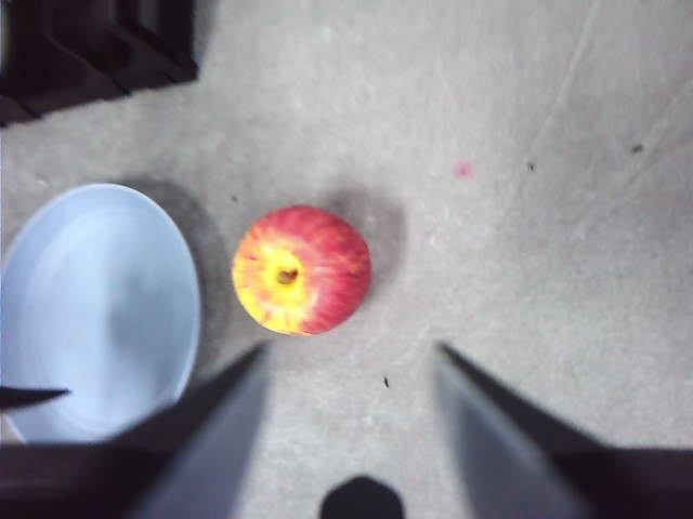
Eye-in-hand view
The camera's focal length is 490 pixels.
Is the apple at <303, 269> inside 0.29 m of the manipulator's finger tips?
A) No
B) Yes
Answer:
B
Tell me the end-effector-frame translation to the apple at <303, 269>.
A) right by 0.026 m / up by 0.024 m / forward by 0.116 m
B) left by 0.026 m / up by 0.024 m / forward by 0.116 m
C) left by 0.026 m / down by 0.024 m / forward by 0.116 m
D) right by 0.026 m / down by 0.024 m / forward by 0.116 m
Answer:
C
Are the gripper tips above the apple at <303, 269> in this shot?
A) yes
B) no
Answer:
B
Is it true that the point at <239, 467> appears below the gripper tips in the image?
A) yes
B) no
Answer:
A
